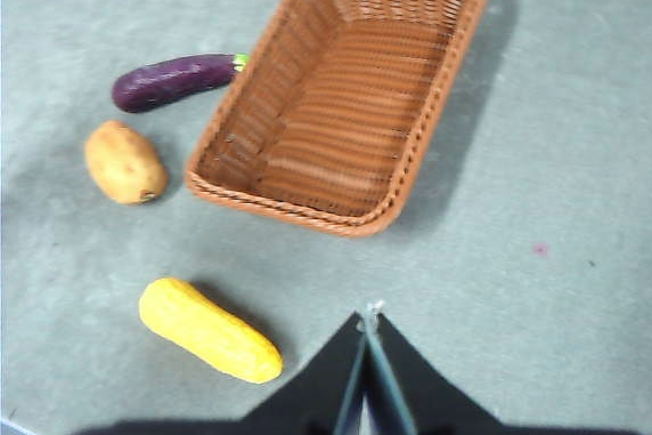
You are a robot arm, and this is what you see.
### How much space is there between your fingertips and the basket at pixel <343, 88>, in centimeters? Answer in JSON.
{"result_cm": 40.3}

